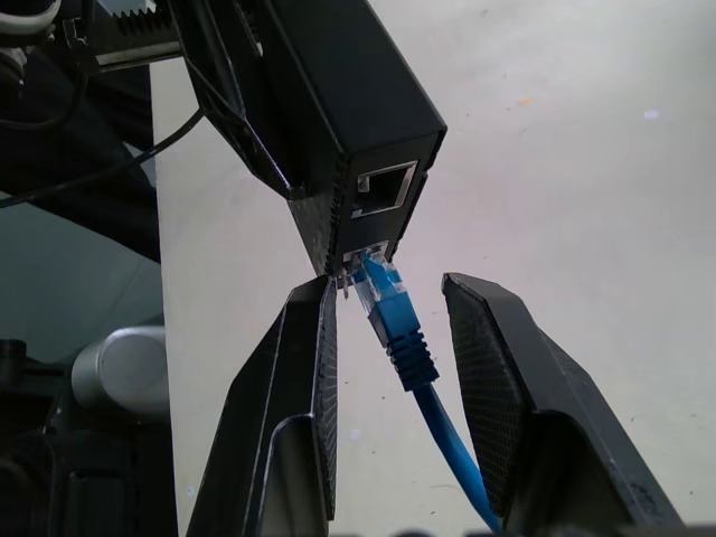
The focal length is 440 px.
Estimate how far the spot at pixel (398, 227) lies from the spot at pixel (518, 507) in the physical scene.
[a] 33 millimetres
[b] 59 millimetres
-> b
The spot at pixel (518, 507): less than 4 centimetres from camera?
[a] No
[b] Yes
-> a
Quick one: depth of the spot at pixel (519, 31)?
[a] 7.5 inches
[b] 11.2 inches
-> b
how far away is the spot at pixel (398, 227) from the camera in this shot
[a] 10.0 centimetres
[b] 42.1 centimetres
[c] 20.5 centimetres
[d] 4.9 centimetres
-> a
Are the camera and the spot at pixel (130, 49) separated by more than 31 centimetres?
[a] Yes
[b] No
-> b
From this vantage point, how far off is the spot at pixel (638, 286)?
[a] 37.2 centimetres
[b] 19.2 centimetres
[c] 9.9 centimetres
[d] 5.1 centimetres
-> b
